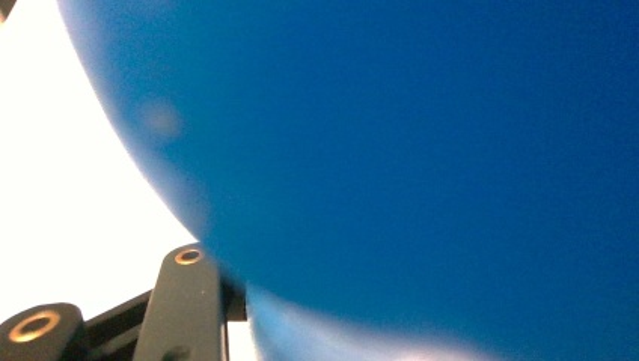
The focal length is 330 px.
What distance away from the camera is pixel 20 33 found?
33.2cm

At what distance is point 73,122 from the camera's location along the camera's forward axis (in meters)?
0.238

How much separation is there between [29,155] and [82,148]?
3.0 cm

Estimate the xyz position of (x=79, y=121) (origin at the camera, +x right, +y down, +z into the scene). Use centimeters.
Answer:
(-17.7, -4.4, 24.0)

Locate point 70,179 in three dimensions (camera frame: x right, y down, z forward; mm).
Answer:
(-153, 0, 200)

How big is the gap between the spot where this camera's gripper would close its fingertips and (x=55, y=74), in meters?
0.309

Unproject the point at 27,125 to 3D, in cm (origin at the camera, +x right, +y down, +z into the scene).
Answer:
(-20.8, -3.9, 23.3)

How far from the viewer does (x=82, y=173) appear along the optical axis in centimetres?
20.4

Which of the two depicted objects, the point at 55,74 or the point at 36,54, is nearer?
the point at 55,74

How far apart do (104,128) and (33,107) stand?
6.5cm

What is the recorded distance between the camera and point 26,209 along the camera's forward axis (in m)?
0.183

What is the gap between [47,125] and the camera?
234mm

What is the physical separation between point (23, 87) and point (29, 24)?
0.140 meters

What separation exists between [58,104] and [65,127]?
3.4cm

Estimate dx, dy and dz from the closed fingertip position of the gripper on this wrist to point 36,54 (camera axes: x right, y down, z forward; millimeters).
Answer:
(-272, -124, 192)

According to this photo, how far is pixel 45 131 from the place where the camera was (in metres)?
0.229

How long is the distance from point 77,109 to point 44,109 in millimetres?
24

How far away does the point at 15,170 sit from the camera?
0.202m

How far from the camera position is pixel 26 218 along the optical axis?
18.0cm

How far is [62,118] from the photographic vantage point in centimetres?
24.0

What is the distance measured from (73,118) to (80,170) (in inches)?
2.44
